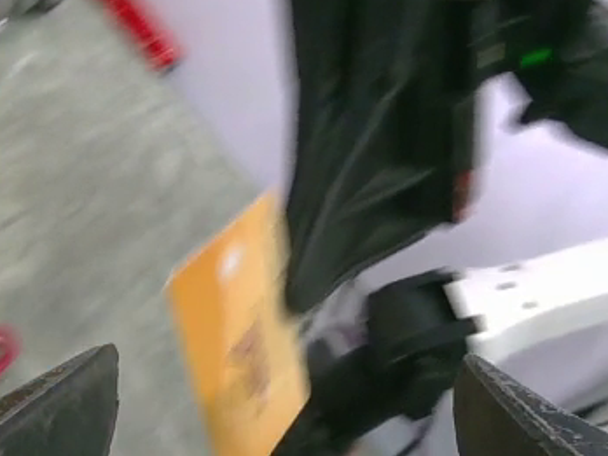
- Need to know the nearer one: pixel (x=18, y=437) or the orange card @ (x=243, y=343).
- Pixel (x=18, y=437), by the look of it.
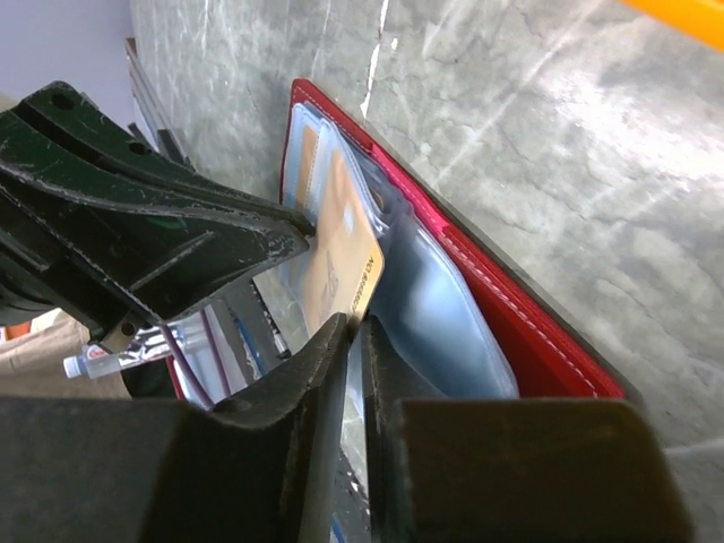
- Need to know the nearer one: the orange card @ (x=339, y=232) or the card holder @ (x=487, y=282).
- The card holder, by the look of it.
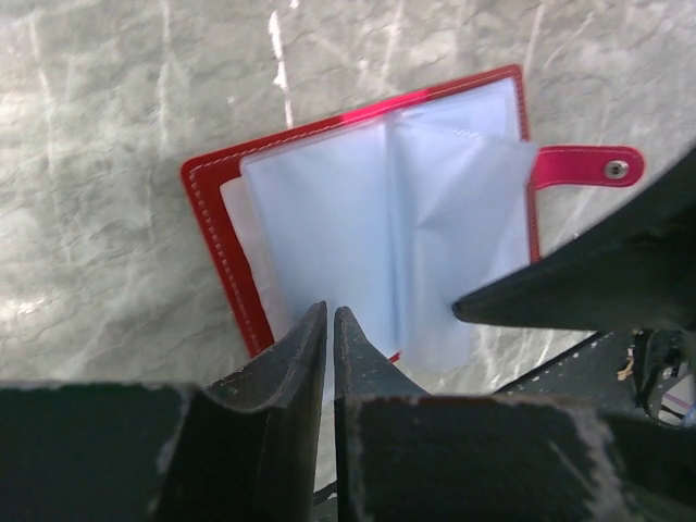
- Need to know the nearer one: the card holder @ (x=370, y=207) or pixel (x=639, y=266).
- Pixel (x=639, y=266), by the look of it.
